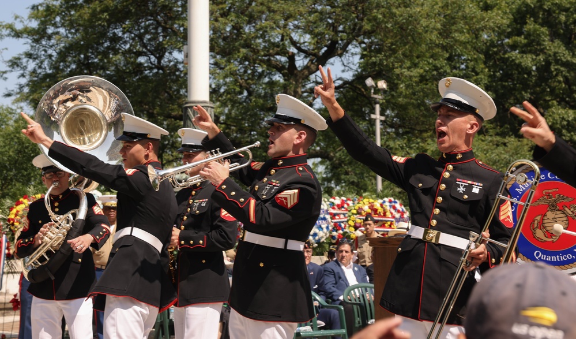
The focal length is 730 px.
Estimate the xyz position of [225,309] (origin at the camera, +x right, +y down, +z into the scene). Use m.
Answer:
(-0.78, 1.73, 9.06)

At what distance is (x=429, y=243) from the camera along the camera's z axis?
414cm

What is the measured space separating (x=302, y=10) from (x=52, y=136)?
54.1ft

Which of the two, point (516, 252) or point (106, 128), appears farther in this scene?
point (106, 128)

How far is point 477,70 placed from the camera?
26094 mm

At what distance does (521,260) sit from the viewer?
5.46m

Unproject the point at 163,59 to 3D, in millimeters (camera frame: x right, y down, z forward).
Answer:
(-3856, -3392, 22688)

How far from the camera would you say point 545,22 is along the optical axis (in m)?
28.4

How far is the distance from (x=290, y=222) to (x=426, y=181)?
89 cm

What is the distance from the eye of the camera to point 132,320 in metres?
5.18

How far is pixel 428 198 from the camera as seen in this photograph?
422cm

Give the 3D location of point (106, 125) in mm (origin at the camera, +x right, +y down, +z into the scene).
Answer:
(-1595, -386, 6457)

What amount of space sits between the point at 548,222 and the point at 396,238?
1.14 meters

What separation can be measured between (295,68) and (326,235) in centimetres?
1080

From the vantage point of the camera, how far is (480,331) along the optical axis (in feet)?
4.36

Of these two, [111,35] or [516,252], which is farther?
[111,35]

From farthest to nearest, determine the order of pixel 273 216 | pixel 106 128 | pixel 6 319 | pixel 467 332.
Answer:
pixel 6 319 > pixel 106 128 > pixel 273 216 > pixel 467 332

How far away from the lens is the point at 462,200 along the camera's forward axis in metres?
4.14

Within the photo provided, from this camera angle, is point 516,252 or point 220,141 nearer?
point 516,252

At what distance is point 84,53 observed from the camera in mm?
22359

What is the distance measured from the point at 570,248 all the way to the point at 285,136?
227 cm

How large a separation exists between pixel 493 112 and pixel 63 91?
3839 mm

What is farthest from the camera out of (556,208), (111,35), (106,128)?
(111,35)
